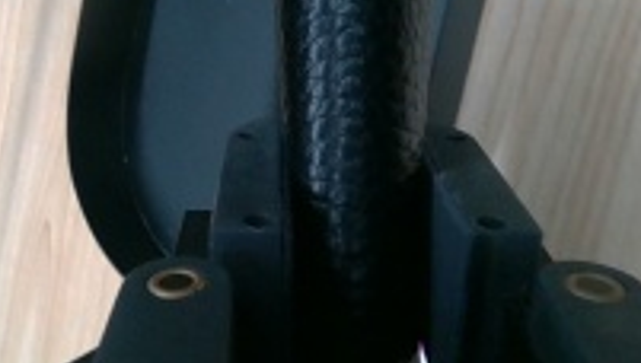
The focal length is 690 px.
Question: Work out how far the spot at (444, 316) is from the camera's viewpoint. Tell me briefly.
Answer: The spot at (444, 316) sits about 86 mm away.

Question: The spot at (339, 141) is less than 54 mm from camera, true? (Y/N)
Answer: N

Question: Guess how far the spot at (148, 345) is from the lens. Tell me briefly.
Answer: Depth: 63 mm.

